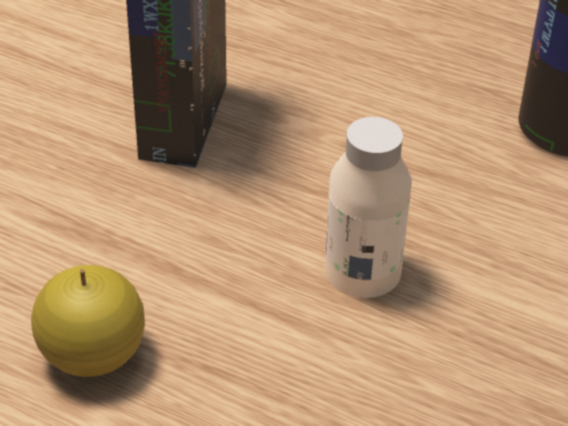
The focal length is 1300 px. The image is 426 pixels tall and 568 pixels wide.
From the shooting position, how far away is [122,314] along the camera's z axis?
67.2 cm

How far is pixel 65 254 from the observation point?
76.8cm

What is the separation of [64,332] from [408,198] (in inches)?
7.86

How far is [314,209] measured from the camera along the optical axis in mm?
800

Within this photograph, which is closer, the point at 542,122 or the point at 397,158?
the point at 397,158

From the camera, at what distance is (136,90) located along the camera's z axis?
792 millimetres

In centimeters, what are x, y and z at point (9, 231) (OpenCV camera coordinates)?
(-16.5, 1.1, 78.1)

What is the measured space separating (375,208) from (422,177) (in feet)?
0.438

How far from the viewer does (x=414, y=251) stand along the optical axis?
775 mm

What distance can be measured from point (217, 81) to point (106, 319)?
242mm

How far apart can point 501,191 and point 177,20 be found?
231 mm

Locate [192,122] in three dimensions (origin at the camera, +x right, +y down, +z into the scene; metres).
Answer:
(-0.057, -0.056, 0.801)

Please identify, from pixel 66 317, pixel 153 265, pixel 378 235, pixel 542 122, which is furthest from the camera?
pixel 542 122

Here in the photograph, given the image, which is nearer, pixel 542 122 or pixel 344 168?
pixel 344 168

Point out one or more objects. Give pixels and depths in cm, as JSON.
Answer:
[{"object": "bottle", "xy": [367, 210], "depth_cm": 70.0}]

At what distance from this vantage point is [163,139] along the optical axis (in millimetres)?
815

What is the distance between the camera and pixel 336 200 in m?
0.708

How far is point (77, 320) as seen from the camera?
0.663 meters
